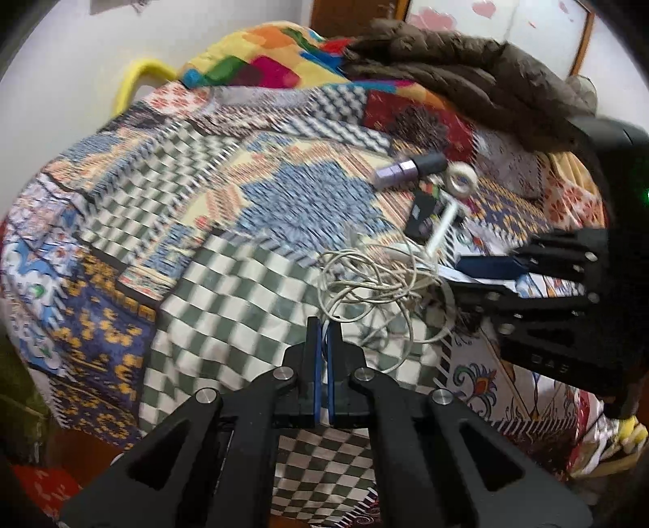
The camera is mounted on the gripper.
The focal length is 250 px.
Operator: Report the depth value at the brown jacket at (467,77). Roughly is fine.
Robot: 29 cm
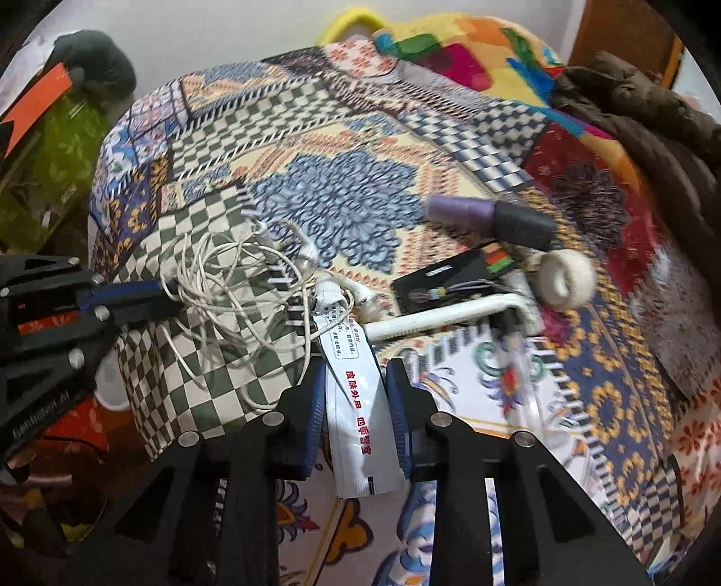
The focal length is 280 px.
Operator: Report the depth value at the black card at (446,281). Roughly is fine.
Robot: 15 cm
